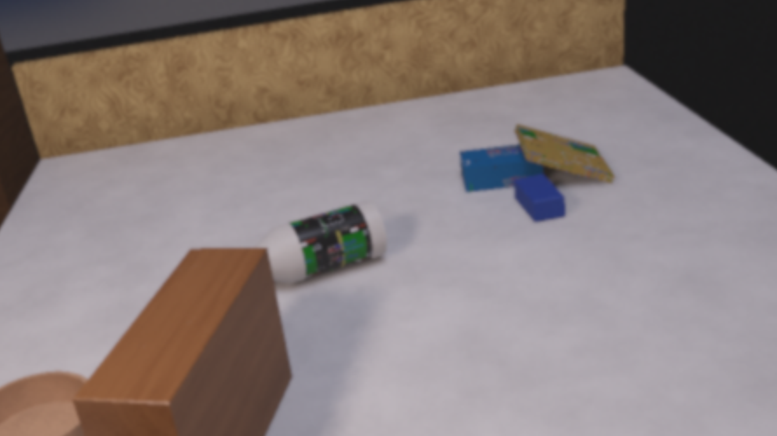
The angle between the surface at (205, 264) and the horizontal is 0°.
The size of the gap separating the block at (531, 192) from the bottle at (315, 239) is 15.7 centimeters.
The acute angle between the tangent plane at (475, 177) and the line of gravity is 1°.
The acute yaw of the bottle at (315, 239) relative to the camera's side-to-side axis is 24°.
